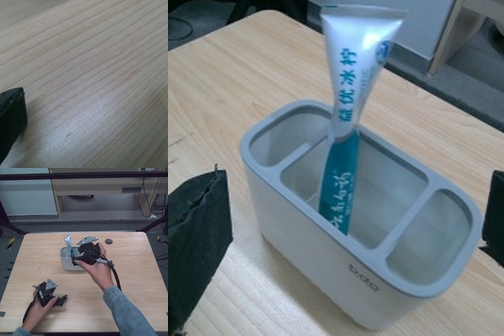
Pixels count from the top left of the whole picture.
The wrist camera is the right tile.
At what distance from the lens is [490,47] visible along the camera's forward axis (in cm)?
166.5

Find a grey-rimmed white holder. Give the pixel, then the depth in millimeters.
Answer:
[348, 278], 191 millimeters

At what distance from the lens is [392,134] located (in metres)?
0.38

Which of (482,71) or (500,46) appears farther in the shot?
(500,46)

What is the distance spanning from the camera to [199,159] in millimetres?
324

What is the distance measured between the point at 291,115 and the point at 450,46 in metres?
1.44

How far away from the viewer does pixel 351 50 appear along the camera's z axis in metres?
0.16

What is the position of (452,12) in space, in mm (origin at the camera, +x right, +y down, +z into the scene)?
(456, -611, 1236)

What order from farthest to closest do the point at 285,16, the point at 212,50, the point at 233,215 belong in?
the point at 285,16 → the point at 212,50 → the point at 233,215

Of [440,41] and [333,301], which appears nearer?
[333,301]

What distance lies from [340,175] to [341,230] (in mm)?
57

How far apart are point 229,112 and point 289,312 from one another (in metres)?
0.23

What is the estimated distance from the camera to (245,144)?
0.20 metres

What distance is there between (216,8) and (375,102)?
1580mm

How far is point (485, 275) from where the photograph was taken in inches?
11.15

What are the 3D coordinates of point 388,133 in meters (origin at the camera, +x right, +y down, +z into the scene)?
(0.062, -0.042, 0.379)

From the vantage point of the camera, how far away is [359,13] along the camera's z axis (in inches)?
6.13

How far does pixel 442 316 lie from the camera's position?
0.845 feet
